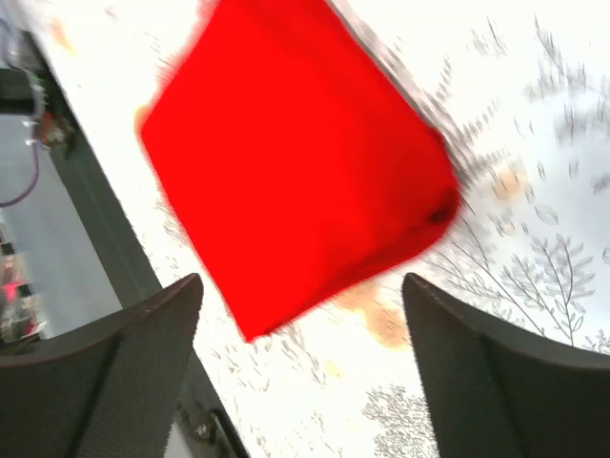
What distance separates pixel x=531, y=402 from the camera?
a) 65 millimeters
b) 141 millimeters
a

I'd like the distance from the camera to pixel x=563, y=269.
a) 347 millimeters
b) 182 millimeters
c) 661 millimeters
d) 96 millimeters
b

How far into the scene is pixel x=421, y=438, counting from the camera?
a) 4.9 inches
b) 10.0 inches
b

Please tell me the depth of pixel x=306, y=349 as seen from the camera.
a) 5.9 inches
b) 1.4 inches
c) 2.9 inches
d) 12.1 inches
d

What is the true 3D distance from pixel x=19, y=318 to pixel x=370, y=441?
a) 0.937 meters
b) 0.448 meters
a

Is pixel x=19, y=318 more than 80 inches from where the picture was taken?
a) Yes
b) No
b

